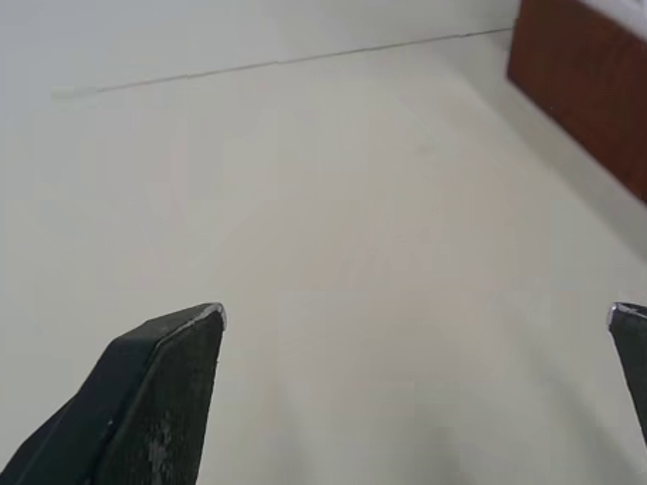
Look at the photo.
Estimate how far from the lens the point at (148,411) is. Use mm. 69
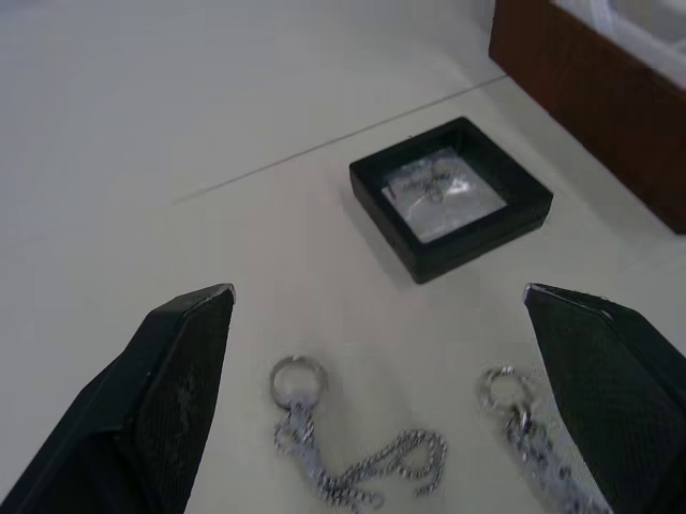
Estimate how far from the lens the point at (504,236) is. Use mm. 188
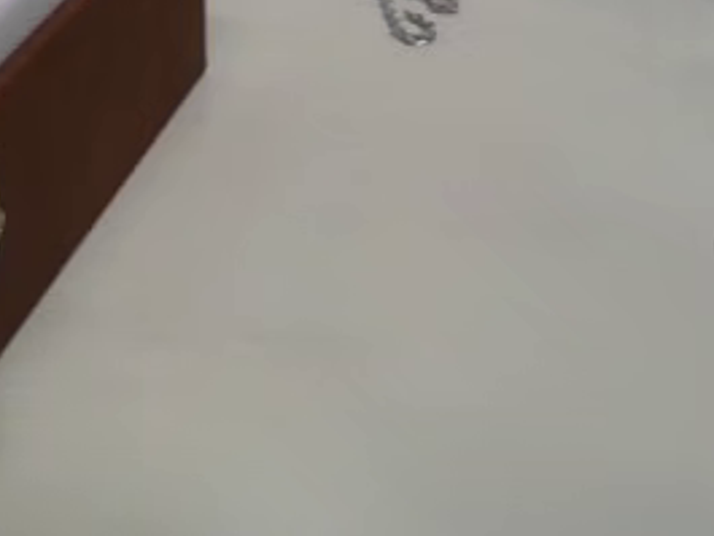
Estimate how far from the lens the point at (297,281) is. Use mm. 205
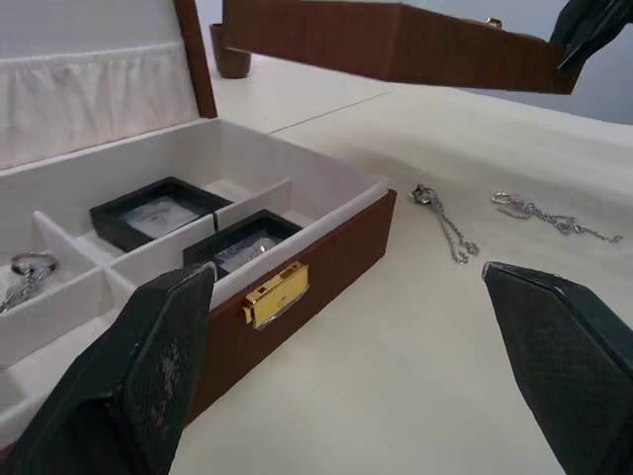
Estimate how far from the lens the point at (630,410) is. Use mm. 57
